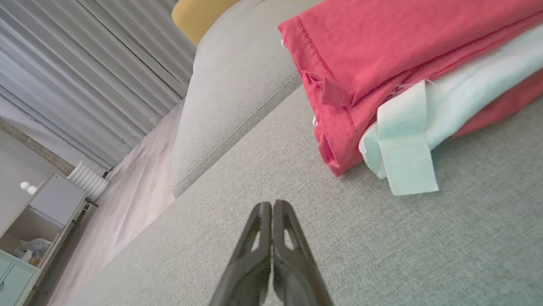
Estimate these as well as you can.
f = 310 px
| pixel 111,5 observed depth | 3.21 metres |
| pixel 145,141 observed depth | 3.48 metres |
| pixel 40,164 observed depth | 3.06 metres |
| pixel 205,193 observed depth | 0.37 metres |
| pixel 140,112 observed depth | 3.67 metres |
